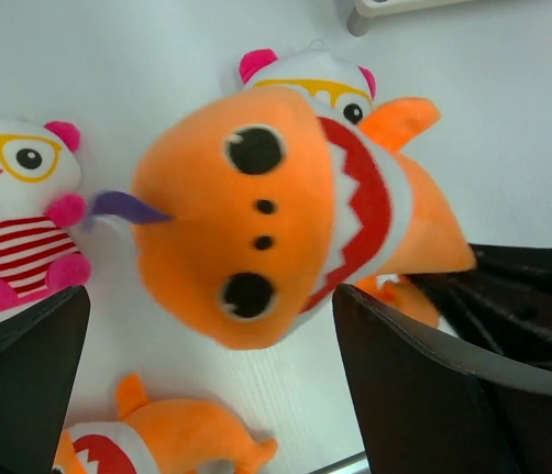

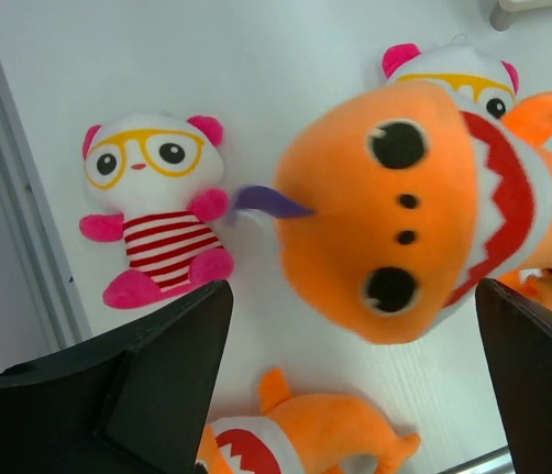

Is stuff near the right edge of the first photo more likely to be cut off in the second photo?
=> Yes.
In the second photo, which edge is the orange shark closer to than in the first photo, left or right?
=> Right.
